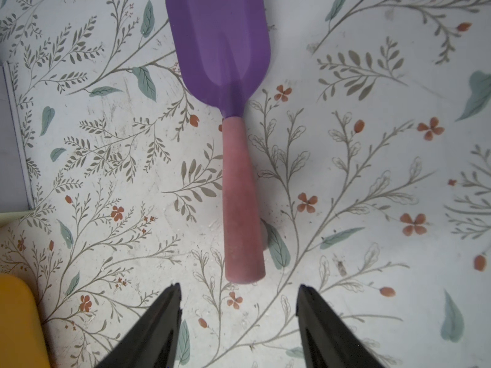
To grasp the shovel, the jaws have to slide left.
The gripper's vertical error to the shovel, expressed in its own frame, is 11.0 centimeters up.
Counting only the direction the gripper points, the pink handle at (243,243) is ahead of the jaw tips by 3.3 centimeters.
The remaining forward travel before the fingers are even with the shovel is 12.0 centimeters.
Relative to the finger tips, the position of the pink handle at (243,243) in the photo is higher.
